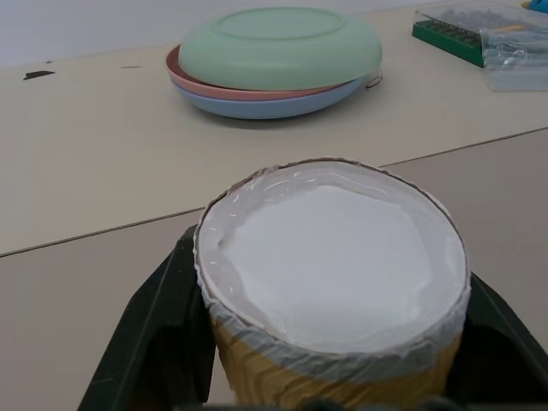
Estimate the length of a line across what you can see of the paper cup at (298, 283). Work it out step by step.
Real size ≈ 5.0 cm
Opposite edges: (199, 283), (468, 283)
Size in the image = 468 - 199 = 269 px
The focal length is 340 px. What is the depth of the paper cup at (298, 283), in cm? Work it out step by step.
Distance = focal length × real size / size in the image = 340 × 5.0 / 269 = 6.3 cm
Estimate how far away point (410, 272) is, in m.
0.062
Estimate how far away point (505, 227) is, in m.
0.179
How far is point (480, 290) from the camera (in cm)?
6.5
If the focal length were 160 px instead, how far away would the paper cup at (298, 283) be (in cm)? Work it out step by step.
Distance = focal length × real size / size in the image = 160 × 5.0 / 269 = 3.0 cm
